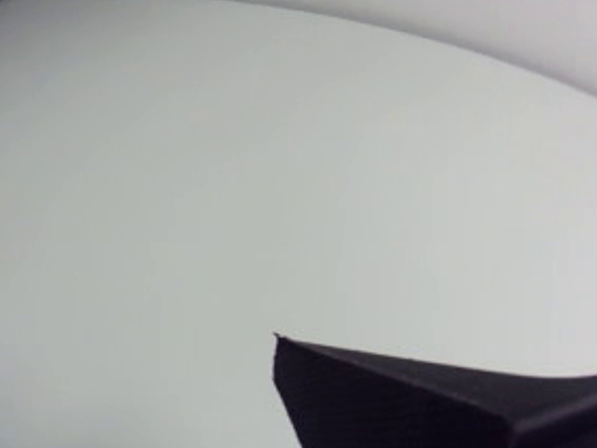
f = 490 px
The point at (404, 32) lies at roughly 63.3 centimetres from the camera.
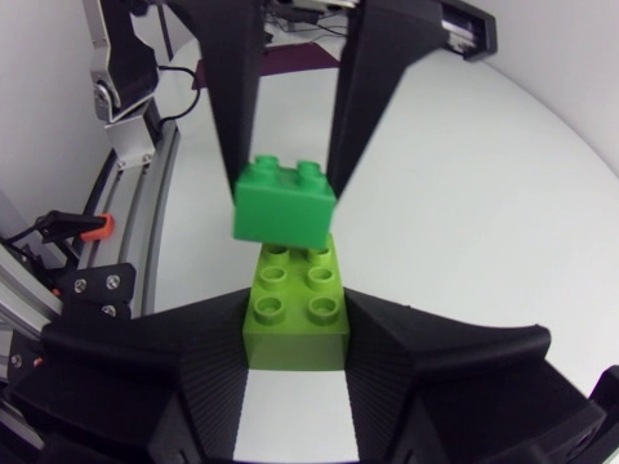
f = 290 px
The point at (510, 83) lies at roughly 61.5 centimetres from the camera.
